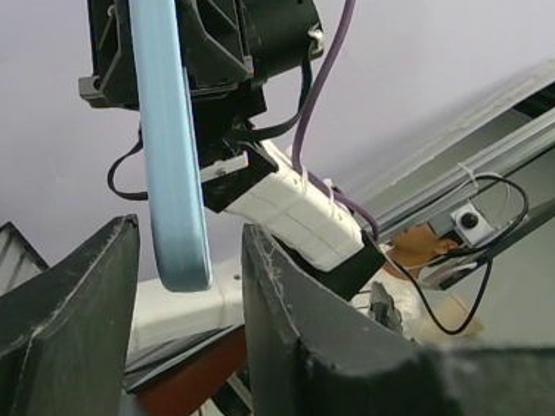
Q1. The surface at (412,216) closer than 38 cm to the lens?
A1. no

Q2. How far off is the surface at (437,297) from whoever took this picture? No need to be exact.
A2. approx. 99 cm

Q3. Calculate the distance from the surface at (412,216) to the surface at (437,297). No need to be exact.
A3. approx. 20 cm

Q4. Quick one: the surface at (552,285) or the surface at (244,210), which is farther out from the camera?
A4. the surface at (552,285)

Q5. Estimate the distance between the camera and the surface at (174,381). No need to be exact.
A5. approx. 89 cm

